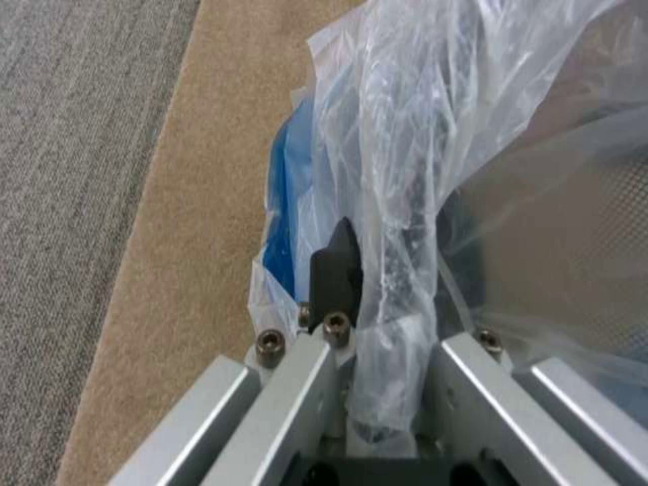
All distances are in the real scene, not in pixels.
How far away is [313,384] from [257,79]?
46.9 centimetres

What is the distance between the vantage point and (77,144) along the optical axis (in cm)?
44.5

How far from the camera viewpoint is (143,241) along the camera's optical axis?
0.395 meters

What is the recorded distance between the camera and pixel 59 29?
515mm

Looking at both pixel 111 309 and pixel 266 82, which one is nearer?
pixel 111 309

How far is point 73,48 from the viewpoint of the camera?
0.503 metres

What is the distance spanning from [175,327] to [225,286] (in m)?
0.064

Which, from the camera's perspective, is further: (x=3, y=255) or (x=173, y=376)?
(x=3, y=255)

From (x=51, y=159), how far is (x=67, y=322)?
0.607 feet

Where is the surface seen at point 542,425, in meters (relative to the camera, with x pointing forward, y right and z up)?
(0.064, 0.043, -0.027)

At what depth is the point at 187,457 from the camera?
0.208 ft

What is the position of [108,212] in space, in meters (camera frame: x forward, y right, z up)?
(0.414, -0.275, 0.032)

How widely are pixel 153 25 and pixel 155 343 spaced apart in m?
0.393

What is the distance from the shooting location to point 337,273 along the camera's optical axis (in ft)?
0.388

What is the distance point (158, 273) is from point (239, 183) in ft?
0.418

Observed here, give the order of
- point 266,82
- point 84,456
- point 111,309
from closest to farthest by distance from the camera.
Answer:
1. point 84,456
2. point 111,309
3. point 266,82

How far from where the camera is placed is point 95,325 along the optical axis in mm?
368

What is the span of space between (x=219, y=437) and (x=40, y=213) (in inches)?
18.89

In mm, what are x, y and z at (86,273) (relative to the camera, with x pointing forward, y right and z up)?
(387, -284, -24)

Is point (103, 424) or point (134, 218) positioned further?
point (134, 218)

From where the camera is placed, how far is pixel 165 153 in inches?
17.19

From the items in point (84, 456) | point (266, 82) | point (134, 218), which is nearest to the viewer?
point (84, 456)

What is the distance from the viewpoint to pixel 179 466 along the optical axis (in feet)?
0.202
